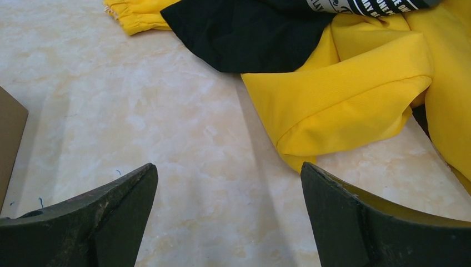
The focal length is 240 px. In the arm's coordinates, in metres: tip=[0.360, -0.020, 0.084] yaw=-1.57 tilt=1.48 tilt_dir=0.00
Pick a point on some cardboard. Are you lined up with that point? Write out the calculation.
Cardboard: at (14, 112)
Spot straight below the gripper: (231, 206)
Offset right in the image ≈ -0.218 m
Offset up in the image ≈ 0.086 m
Image right, in the arm's axes = (cos(yaw), sin(yaw)) = (cos(-1.57), sin(-1.57)) = (0.001, -1.000)
Image up, in the arm's axes = (-sin(yaw), cos(yaw)) = (1.000, 0.001)
Move = offset right × image right + offset up × image up = -0.218 × (0.001, -1.000) + 0.086 × (1.000, 0.001) = (0.086, 0.218) m
New position = tip + move = (0.360, -0.020) + (0.086, 0.218) = (0.446, 0.198) m
Distance to move = √(0.086² + 0.218²) = 0.234 m
Lined up (within 0.02 m)? 0.234 ≥ 0.02, so no
